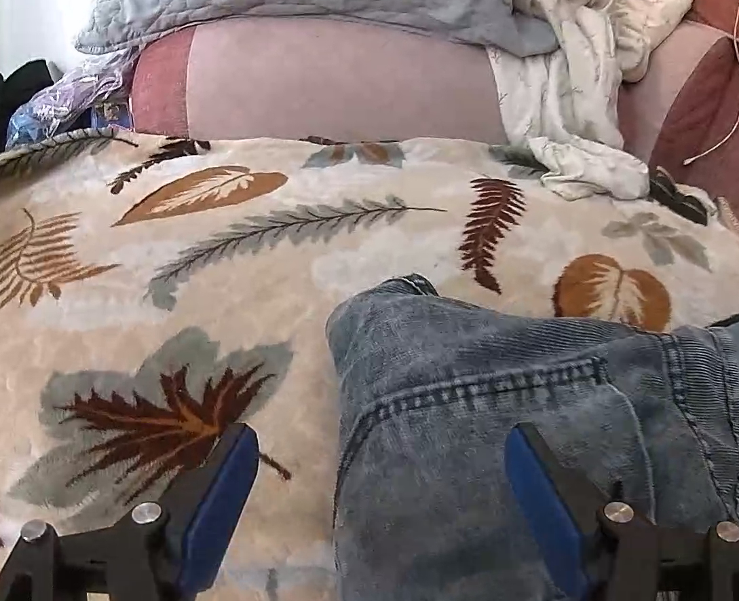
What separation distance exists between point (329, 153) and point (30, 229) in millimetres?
349

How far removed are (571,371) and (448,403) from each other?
53 millimetres

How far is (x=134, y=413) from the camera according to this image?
0.616 ft

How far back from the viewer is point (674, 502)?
4.21 inches

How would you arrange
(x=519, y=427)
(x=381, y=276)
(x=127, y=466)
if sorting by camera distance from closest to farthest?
(x=519, y=427) → (x=127, y=466) → (x=381, y=276)

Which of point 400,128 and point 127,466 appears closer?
point 127,466

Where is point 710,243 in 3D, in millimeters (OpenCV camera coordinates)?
(444, -82, 408)

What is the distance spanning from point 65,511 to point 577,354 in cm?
24.1

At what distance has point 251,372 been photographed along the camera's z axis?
220 mm

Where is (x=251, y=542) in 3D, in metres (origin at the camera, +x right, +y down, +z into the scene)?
(-0.049, 0.098, 0.144)

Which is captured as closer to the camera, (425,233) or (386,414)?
(386,414)

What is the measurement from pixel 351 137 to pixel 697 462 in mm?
508

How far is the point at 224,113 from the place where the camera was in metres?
0.47

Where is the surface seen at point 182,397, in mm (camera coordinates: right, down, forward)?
(-99, 50, 201)

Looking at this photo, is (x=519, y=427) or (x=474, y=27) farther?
(x=474, y=27)

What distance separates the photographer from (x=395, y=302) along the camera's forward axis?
0.19m

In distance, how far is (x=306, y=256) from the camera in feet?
1.01

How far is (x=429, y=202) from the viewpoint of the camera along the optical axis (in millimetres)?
396

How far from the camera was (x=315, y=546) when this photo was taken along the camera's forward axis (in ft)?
0.48

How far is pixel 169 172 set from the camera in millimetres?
421

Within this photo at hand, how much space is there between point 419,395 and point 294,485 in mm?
74

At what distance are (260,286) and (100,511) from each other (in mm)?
176

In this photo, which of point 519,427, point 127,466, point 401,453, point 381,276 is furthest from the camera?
point 381,276
